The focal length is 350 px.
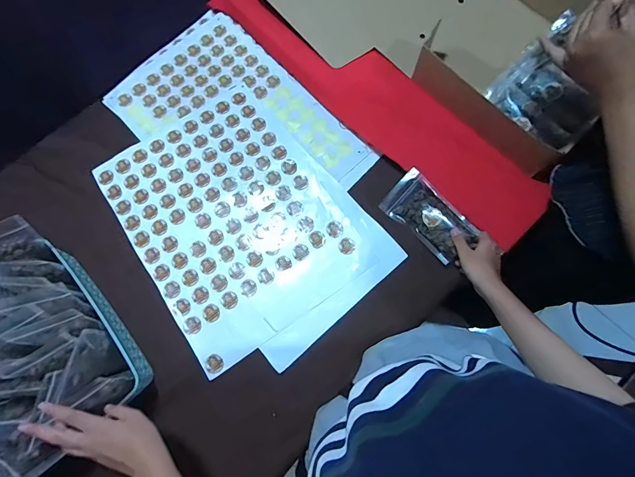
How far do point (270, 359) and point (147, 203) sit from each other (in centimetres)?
38.2

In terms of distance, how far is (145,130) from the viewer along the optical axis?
733 mm

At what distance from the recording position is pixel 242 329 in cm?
63.0

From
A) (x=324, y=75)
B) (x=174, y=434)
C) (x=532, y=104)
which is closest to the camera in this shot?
(x=174, y=434)

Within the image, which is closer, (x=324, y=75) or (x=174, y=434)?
(x=174, y=434)

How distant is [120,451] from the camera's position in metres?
0.427

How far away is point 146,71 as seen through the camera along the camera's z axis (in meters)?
0.763

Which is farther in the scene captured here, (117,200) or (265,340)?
(117,200)

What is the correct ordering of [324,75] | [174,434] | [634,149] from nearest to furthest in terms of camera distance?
[634,149], [174,434], [324,75]

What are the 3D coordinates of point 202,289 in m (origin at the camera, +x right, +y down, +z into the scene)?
(-0.211, 0.093, 0.650)

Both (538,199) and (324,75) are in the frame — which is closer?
(538,199)

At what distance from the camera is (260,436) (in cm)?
57.6

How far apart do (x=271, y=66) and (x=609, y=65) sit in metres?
0.584

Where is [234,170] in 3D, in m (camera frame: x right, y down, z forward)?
(-0.164, -0.135, 0.703)

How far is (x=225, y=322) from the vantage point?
0.633 m

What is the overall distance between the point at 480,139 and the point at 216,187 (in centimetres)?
51.1

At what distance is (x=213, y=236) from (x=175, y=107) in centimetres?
29.6

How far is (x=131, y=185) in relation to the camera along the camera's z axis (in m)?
0.697

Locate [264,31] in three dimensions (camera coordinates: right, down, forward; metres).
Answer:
(-0.116, -0.449, 0.765)

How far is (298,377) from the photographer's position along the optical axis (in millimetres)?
630

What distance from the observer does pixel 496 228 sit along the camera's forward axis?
694 millimetres

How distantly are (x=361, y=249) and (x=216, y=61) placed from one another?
1.696 feet

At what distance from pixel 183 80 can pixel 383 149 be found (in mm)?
462
